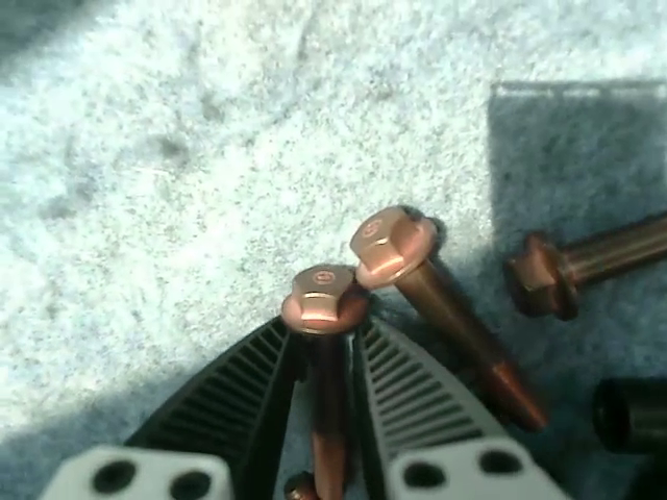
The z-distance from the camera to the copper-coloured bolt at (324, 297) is 105 millimetres.
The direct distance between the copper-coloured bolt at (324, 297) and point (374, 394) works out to 23 millimetres.
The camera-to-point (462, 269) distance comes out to 115 millimetres.
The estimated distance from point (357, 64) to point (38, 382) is 124 millimetres.
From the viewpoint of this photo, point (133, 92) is 104 millimetres away.
